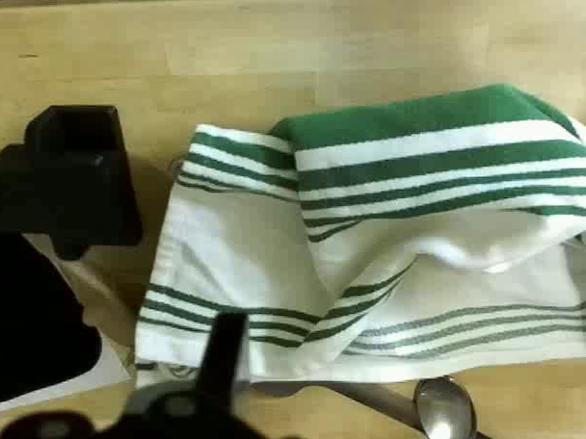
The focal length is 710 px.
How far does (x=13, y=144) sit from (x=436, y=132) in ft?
0.923

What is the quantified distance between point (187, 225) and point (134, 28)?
0.126 metres

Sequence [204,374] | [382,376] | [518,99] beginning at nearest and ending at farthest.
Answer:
[204,374], [518,99], [382,376]

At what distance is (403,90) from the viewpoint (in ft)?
1.445

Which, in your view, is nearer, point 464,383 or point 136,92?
point 136,92

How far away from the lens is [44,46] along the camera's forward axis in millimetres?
455

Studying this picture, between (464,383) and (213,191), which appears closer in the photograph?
(213,191)

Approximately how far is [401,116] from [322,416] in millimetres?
283

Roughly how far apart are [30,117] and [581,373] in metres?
0.440

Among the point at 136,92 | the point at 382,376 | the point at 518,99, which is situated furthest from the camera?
the point at 382,376

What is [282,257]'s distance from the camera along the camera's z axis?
0.470m

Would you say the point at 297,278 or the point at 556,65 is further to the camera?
the point at 297,278

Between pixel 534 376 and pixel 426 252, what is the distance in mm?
190

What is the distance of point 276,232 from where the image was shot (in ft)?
1.513

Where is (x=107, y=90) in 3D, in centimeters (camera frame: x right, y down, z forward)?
(-11.9, -8.3, 46.3)

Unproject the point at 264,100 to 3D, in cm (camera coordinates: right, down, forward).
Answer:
(-1.8, -7.5, 45.4)

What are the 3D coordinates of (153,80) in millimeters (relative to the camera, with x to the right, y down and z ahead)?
(-88, -88, 457)

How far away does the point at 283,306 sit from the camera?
1.613 ft

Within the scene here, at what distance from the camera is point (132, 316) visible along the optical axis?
1.759ft

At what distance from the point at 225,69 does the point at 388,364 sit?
24.1 cm

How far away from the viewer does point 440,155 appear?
15.75 inches

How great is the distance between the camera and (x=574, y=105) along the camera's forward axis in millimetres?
431

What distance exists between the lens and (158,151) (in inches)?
18.89
